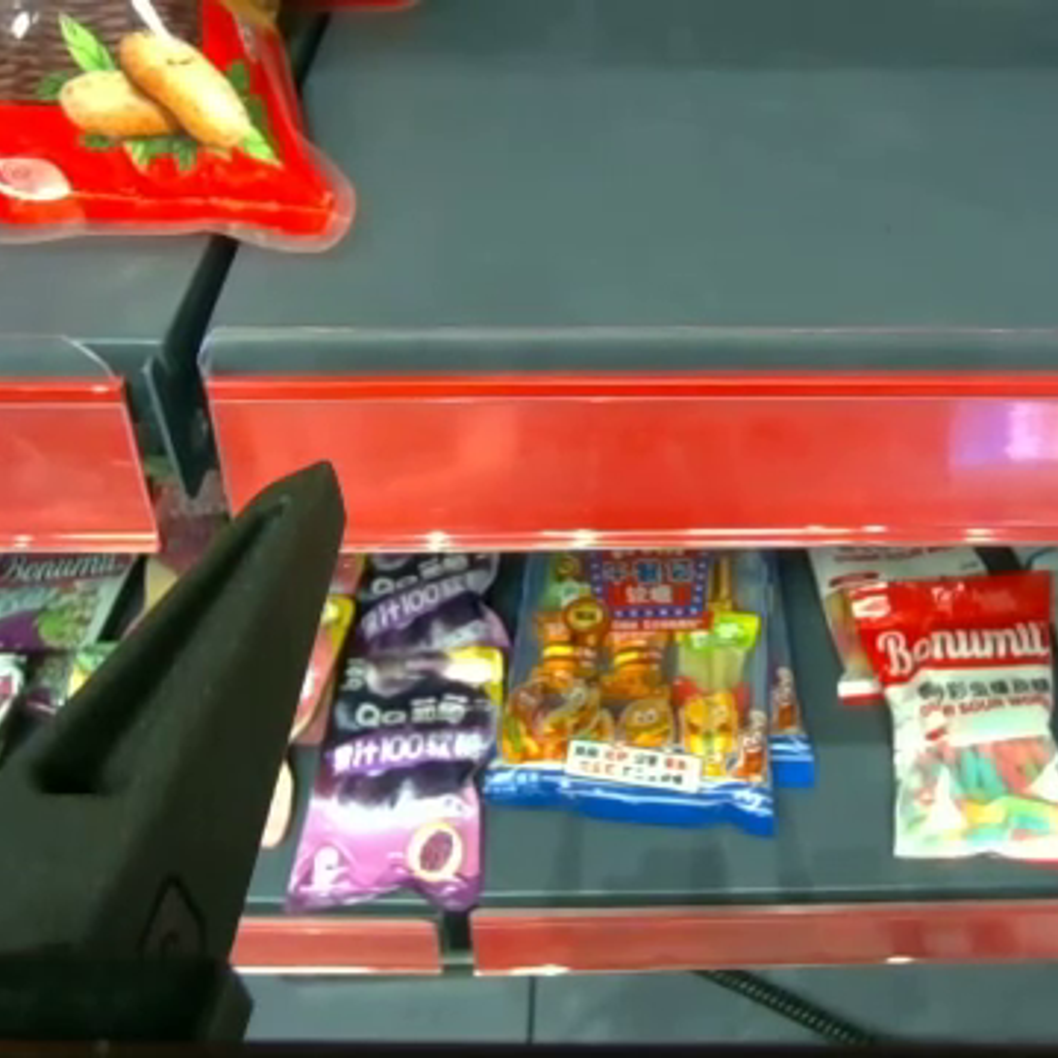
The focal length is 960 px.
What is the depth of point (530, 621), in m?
0.580
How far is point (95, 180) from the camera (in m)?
0.219
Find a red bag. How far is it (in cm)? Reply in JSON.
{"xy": [45, 119], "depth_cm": 21.3}
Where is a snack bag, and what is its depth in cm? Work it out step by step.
Position in the image: (953, 630)
Edge pixels: (955, 580), (1002, 853)
Size in pixels = sqrt((1002 - 955)^2 + (853 - 580)^2) = 277 px
True size ≈ 16.5 cm
Distance from the camera = focal length * true size / size in pixels = 960 * 16.5 / 277 = 57.2 cm
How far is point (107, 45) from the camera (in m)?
0.207
